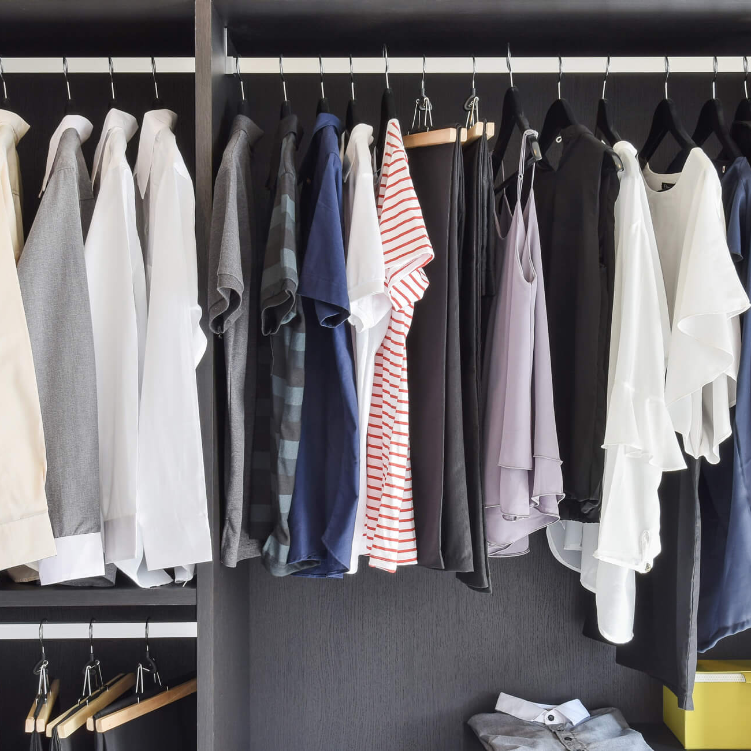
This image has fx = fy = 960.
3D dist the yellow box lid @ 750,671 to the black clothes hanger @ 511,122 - 1.05 metres
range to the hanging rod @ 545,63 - 1.56 metres
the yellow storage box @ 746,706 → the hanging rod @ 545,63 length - 1.15 metres
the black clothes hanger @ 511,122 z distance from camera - 1.62 metres
